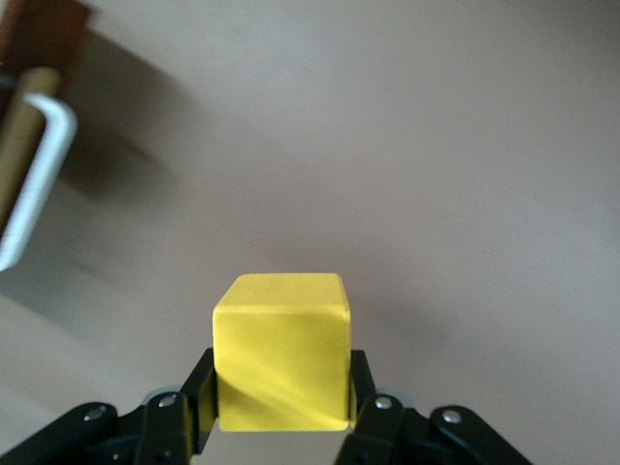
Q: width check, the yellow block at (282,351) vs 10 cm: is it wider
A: No.
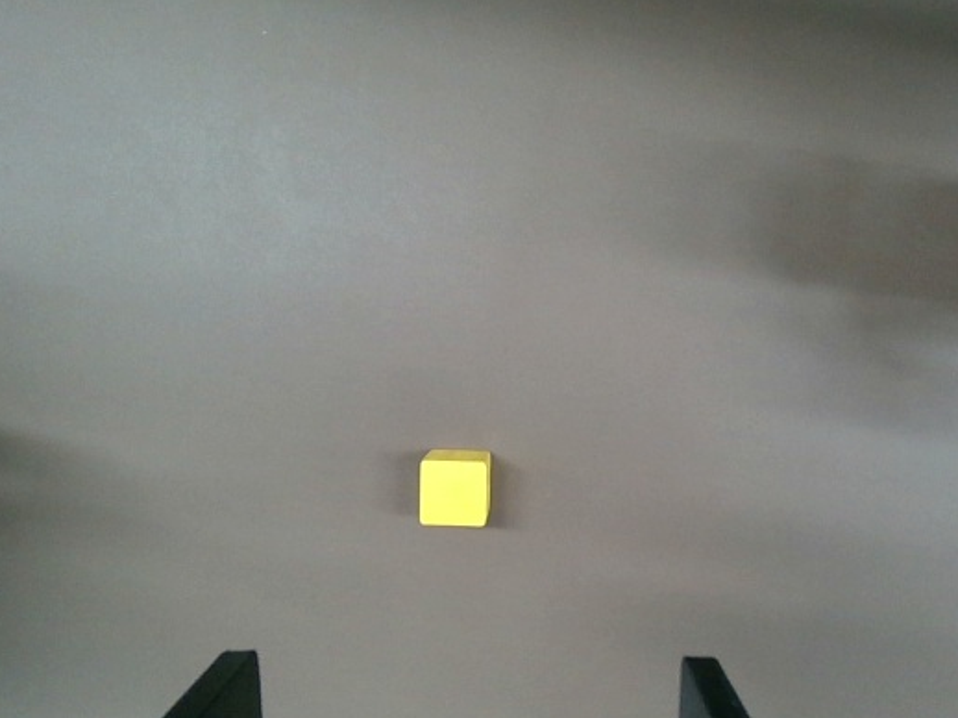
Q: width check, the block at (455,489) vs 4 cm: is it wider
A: Yes.
